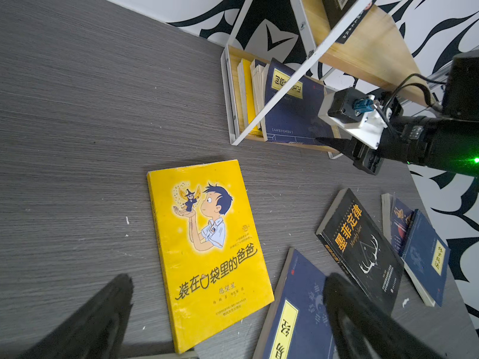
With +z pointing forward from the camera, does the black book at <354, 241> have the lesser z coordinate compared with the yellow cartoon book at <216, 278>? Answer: no
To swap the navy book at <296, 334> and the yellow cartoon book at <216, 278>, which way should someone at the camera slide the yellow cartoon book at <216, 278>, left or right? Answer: right
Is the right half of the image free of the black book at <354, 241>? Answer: no
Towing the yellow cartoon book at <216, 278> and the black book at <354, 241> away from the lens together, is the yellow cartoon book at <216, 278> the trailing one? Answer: yes
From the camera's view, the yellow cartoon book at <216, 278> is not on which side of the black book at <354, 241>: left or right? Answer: right
